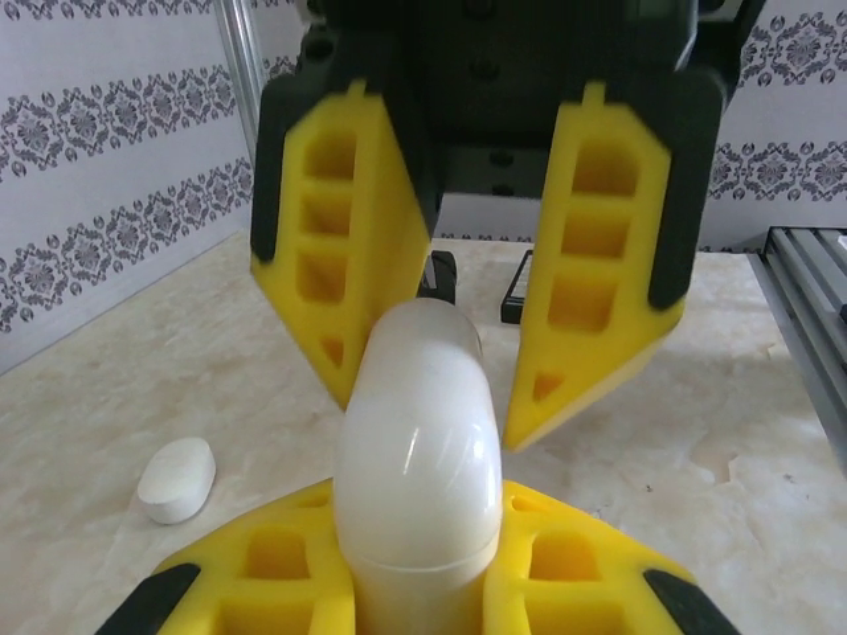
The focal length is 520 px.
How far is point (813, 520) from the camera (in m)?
0.29
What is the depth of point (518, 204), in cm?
75.4
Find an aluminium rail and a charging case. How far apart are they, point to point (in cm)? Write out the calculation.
Aluminium rail: at (807, 304), depth ≈ 51.1 cm
Charging case: at (421, 451), depth ≈ 6.2 cm
Difference across the image ≈ 39.1 cm
Depth difference = 51.1 − 6.2 = 44.9 cm
Straight-line distance = √(difference across the image² + depth difference²) = √(39.1² + 44.9²) = 59.5 cm
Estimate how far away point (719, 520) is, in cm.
30.1
